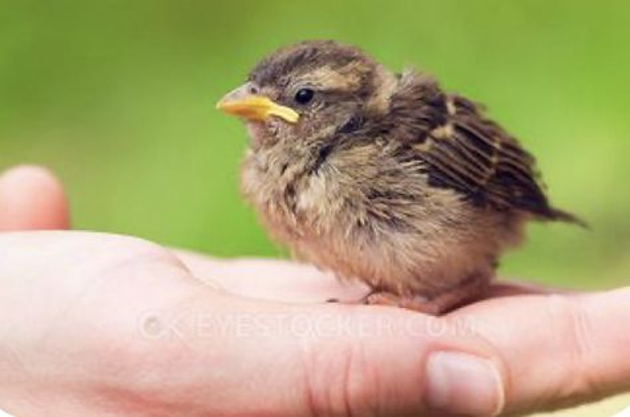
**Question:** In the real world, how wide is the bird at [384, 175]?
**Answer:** approx. 4.0 cm

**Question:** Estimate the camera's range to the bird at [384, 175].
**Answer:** approx. 39.8 cm

